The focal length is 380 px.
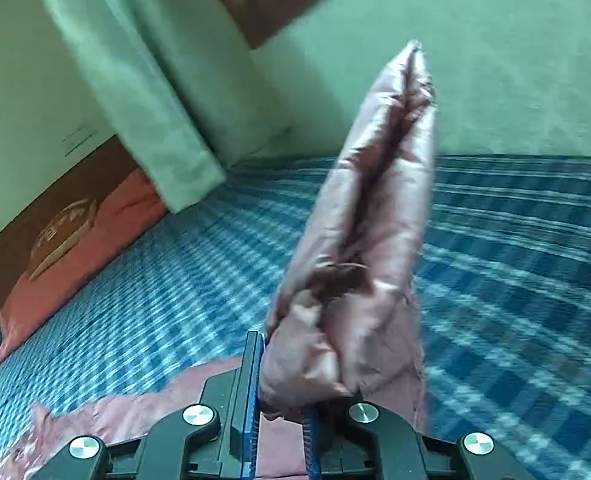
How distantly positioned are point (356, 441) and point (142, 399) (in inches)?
14.26

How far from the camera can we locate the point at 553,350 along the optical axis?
0.185m

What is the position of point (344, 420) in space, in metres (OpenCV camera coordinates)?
(0.011, 0.039, 0.074)

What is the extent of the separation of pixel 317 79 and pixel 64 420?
68.0 cm

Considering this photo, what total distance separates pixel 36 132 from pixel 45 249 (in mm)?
680

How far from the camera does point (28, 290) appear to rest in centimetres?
117.2

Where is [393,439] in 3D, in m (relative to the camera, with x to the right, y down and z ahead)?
(0.020, 0.039, 0.065)

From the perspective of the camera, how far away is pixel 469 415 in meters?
0.186

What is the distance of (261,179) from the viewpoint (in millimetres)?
909

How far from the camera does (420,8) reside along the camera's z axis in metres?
0.354

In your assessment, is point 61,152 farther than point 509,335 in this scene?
Yes

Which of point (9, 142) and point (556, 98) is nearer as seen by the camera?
point (556, 98)

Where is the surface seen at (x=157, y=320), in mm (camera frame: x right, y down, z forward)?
(-213, 125, 545)

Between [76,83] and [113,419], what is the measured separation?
1750mm

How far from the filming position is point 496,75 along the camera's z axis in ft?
1.105

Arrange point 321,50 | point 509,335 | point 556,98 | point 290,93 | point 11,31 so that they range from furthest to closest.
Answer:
point 11,31 > point 290,93 > point 321,50 > point 556,98 > point 509,335

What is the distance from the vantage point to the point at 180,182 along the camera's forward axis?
73.8 centimetres

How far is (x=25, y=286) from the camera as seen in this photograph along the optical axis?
119.3 cm

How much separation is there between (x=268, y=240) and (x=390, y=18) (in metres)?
0.364

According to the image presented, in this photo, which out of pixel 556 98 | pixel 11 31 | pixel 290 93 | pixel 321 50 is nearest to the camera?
pixel 556 98

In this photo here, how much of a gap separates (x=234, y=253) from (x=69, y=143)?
56.73 inches

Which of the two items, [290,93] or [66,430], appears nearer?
[66,430]

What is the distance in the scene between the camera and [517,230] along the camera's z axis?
28.7 centimetres
